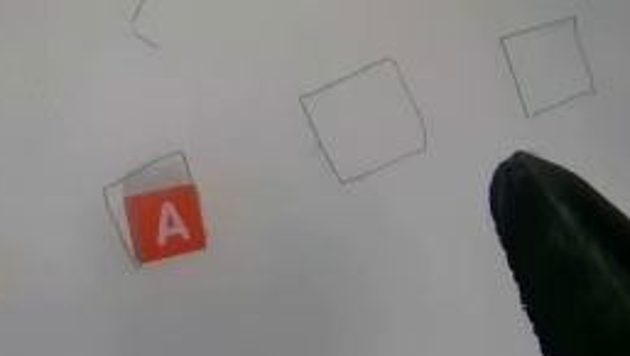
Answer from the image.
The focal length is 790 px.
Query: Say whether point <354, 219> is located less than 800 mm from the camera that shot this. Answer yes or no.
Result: Yes
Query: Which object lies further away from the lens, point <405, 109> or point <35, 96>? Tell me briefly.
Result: Between point <405, 109> and point <35, 96>, the one lying at greater depth is point <405, 109>.
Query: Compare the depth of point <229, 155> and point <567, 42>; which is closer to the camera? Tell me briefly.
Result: Of point <229, 155> and point <567, 42>, the camera is closer to point <229, 155>.
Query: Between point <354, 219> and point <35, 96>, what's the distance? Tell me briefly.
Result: Between point <354, 219> and point <35, 96>, the distance is 167 mm.
